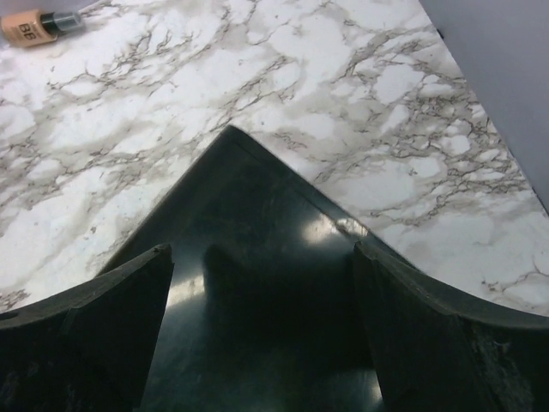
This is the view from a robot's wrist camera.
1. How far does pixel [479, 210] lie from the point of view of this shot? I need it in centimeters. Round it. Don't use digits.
Thirty-five centimetres.
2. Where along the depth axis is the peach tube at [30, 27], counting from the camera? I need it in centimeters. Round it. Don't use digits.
Forty-one centimetres.
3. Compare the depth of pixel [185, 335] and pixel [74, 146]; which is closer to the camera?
Pixel [185, 335].
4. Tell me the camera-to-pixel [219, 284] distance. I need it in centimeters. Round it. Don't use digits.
Eighteen centimetres.
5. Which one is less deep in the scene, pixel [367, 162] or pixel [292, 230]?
Pixel [292, 230].
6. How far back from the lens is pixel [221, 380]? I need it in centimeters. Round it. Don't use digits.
Seventeen centimetres.
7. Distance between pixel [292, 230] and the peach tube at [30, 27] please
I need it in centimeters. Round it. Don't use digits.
Forty-five centimetres.
